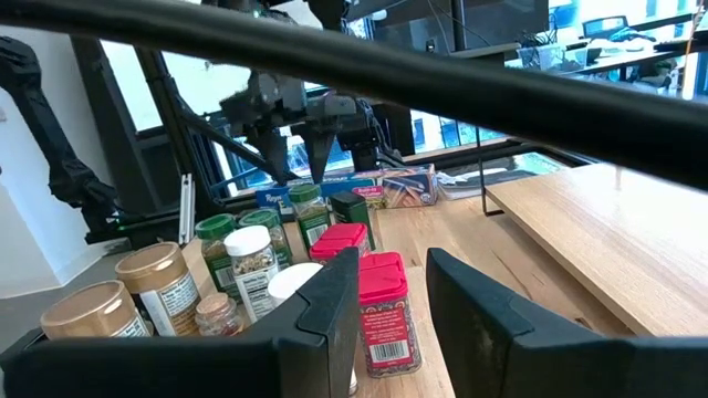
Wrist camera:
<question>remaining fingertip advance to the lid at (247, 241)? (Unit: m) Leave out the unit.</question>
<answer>0.214</answer>
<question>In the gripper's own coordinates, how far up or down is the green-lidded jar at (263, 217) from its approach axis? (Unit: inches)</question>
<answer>5.0 down</answer>
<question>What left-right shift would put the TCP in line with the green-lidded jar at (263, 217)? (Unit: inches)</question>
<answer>5.4 left</answer>
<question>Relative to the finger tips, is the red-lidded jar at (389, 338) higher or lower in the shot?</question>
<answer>lower</answer>
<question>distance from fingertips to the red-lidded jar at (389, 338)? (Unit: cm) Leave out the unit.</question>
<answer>19.5</answer>
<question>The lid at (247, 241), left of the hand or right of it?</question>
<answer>left</answer>
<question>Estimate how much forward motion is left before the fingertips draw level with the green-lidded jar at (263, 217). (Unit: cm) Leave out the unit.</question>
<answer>33.1</answer>
